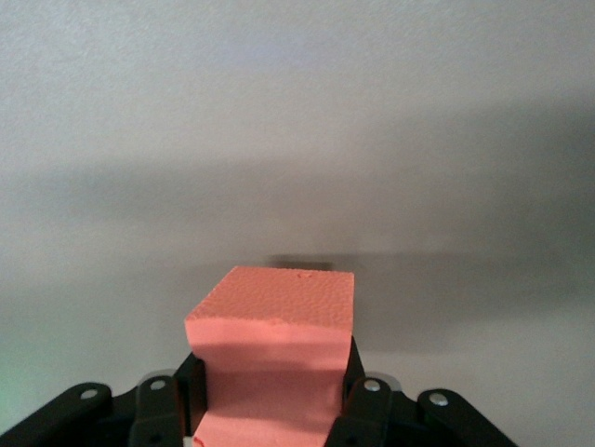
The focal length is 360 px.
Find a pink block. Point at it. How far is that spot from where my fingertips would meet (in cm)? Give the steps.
Where the fingertips would meet: pixel (277, 364), depth ≈ 16.4 cm
Pink block: pixel (270, 331), depth ≈ 12.0 cm
Forward = object depth - fingertip depth = 12.0 - 16.4 = -4.4 cm
Right of the fingertips ≈ 0.0 cm
Down from the fingertips ≈ -2.8 cm
Total distance = √(forward² + right² + down²) = √((-4.4)² + 0.0² + (-2.8)²) = 5.2 cm
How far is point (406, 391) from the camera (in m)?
0.232
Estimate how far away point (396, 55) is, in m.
0.158
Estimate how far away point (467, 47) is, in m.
0.155
